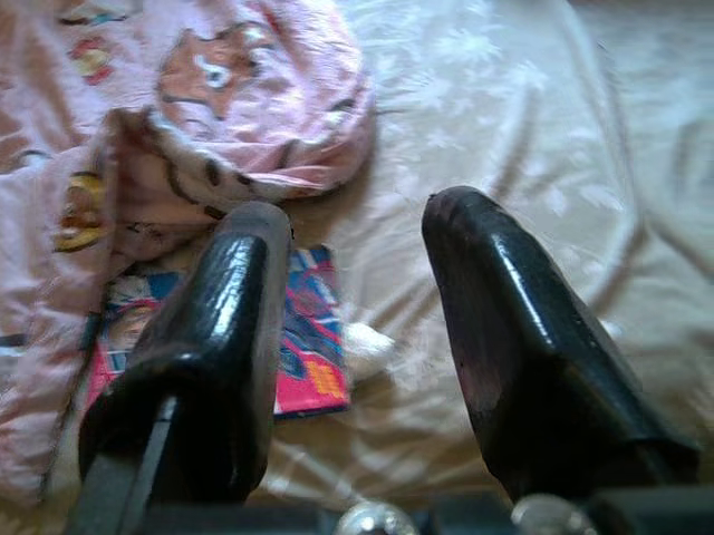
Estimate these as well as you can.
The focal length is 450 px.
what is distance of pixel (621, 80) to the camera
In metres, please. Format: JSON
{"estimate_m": 0.551}
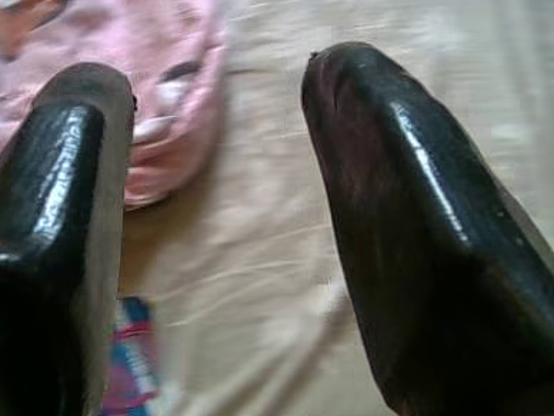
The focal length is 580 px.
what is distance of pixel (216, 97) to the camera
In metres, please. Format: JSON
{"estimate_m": 0.446}
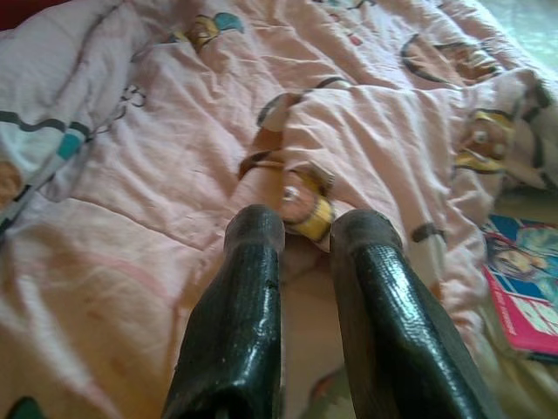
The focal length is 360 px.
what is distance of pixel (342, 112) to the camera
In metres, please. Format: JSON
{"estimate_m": 0.319}
